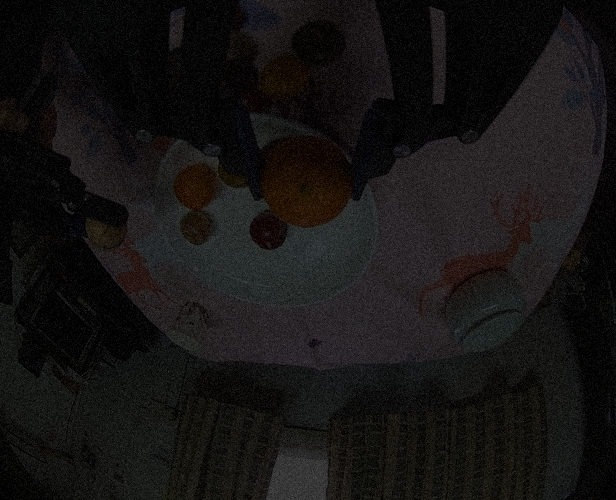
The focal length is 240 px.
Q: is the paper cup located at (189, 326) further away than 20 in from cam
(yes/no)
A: No.
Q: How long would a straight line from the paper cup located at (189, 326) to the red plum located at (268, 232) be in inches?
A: As the crow flies, the paper cup located at (189, 326) to the red plum located at (268, 232) is 10.1 in.
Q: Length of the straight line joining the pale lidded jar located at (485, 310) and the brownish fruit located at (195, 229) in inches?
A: As the crow flies, the pale lidded jar located at (485, 310) to the brownish fruit located at (195, 229) is 15.1 in.
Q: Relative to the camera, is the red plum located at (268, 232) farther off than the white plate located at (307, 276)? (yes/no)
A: No.
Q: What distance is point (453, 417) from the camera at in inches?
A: In camera coordinates, point (453, 417) has a depth of 23.4 in.
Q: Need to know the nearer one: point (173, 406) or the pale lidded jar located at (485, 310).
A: Depth-wise, of point (173, 406) and the pale lidded jar located at (485, 310), the nearer is the pale lidded jar located at (485, 310).
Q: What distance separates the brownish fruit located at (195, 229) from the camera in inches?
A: Looking through the camera, the brownish fruit located at (195, 229) is about 9.8 in away.
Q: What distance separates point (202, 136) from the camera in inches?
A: The depth of point (202, 136) is 2.7 in.
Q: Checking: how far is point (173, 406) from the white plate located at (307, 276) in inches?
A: From point (173, 406) to the white plate located at (307, 276) it is 44.4 in.
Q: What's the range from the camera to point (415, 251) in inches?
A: Point (415, 251) is at a depth of 10.7 in.
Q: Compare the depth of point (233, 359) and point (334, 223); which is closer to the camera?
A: Depth-wise, of point (233, 359) and point (334, 223), the nearer is point (334, 223).
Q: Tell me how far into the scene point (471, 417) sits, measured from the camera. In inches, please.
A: The distance between the lens and point (471, 417) is 22.5 in.
